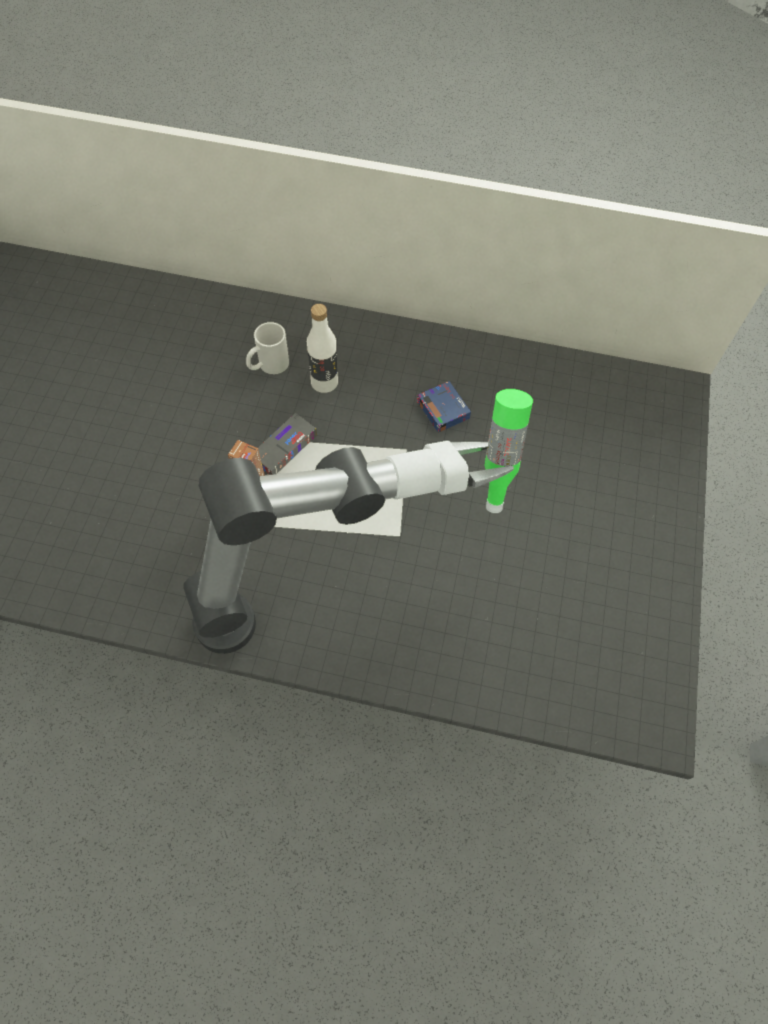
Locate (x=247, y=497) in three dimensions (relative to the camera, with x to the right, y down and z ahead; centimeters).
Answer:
(-18.8, -2.0, 109.2)

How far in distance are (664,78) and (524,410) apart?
276.9 cm

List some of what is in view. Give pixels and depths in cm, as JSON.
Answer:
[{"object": "box", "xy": [285, 444], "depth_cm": 164.7}]

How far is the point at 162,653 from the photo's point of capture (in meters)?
1.465

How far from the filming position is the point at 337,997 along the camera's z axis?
5.754ft

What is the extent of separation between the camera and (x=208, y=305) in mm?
1858

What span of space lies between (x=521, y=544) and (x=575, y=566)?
113mm

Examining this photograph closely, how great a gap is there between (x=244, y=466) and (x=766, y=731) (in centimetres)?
162.9

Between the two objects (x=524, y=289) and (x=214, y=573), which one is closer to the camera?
(x=214, y=573)

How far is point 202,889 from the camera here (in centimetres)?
185.0

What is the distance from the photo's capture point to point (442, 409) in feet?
5.574

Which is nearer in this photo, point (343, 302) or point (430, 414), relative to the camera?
point (430, 414)

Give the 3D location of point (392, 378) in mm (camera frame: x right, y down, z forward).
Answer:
(19, -298, 1768)

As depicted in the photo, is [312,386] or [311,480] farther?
[312,386]

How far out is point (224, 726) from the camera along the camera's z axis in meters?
2.026

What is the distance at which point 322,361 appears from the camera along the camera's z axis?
1.651 metres

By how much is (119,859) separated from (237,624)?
0.876m

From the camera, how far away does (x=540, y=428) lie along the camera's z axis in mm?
1713
